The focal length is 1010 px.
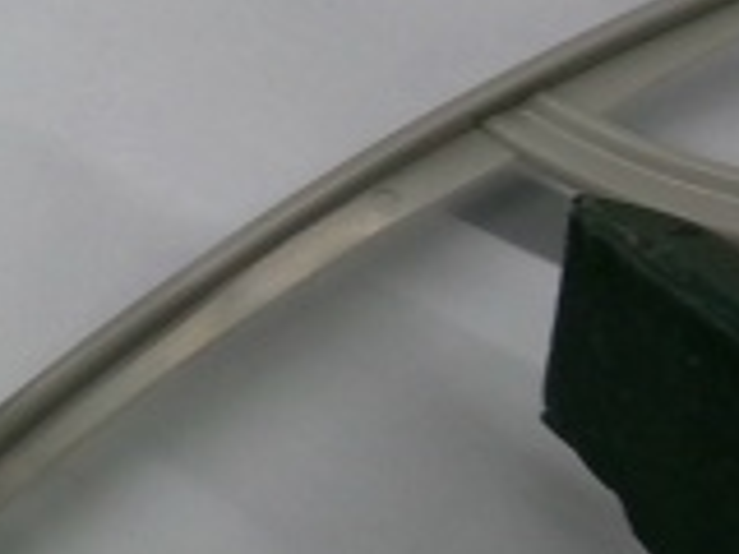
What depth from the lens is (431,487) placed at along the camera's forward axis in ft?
0.401

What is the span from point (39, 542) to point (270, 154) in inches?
2.32

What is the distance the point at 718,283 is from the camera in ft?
0.268

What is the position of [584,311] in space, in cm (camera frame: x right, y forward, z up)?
(1.8, 9.3, -0.3)

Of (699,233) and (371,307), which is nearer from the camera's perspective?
(699,233)

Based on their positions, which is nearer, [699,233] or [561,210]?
[699,233]

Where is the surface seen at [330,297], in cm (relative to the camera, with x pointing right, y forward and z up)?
(-0.5, 13.1, -0.3)

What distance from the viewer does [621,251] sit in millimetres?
87

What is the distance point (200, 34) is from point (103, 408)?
0.201ft

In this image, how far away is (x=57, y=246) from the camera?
0.132 m

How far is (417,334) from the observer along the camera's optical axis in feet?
0.424

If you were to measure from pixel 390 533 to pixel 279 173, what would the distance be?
0.159ft

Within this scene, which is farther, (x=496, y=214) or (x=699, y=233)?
(x=496, y=214)

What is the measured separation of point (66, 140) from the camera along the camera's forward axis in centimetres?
13.8

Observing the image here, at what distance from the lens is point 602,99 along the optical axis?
0.130m

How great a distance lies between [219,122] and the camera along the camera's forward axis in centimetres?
14.0

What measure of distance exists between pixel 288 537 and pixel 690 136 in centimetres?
7.3
